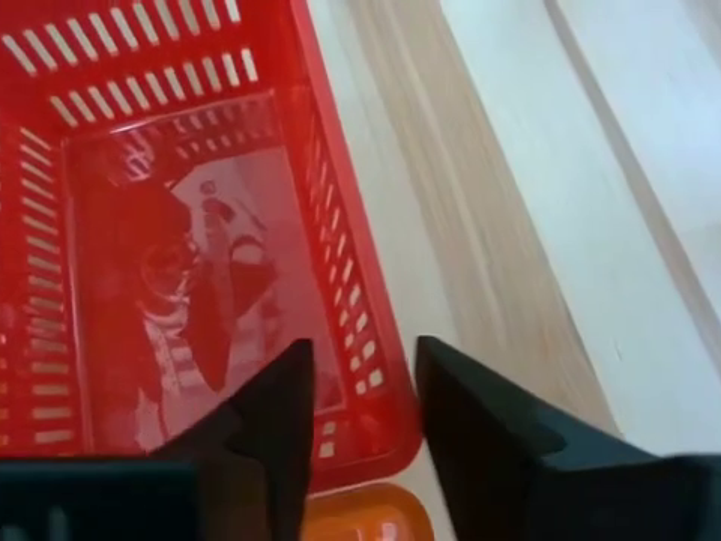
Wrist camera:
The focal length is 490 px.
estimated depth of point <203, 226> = 16.8 cm
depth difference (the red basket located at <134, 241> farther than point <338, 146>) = 4.8 cm
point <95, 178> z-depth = 17.3 cm
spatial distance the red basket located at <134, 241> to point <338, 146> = 9.1 cm
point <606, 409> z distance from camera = 15.7 cm
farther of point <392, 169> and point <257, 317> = point <392, 169>
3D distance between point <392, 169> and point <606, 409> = 10.7 cm
